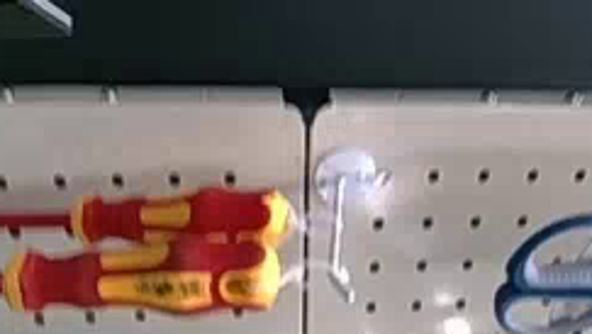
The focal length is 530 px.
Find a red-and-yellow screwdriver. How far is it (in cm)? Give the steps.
Pixel: (220, 215)
Opposite edges: (89, 242), (90, 198)
Apparent size = √((90 − 89)² + (242 − 198)²) = 44 px
True size ≈ 2.1 cm
Distance from the camera = focal length × true size ÷ apparent size = 530 × 2.1 ÷ 44 = 25.3 cm
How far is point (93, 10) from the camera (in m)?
0.264
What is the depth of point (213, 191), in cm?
23.7
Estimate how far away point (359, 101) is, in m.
0.277
